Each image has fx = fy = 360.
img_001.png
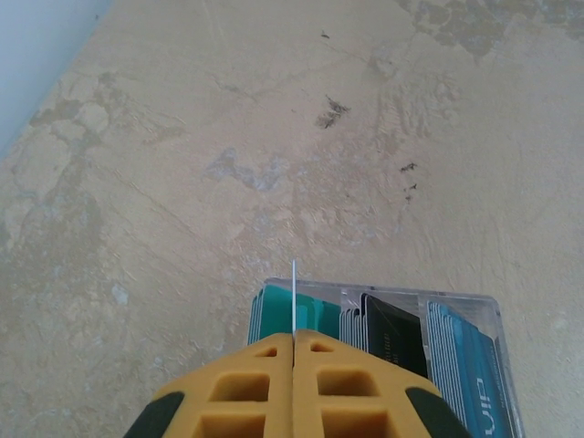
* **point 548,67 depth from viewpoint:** 27.7 cm
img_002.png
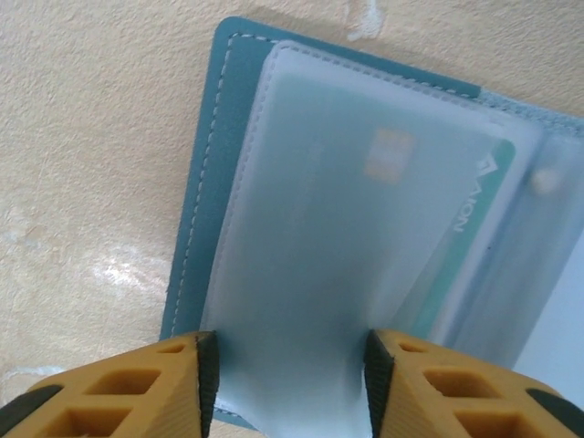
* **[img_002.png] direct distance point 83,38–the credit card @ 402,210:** 8.6 cm
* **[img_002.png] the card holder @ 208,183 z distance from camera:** 8.7 cm
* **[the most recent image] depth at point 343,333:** 9.0 cm
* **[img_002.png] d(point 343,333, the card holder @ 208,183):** 5.0 cm
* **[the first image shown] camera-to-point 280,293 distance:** 14.2 cm
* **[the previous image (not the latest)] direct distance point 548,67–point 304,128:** 19.8 cm
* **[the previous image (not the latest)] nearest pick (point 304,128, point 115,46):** point 304,128
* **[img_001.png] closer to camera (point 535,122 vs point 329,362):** point 329,362
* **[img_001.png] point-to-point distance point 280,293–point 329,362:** 7.0 cm
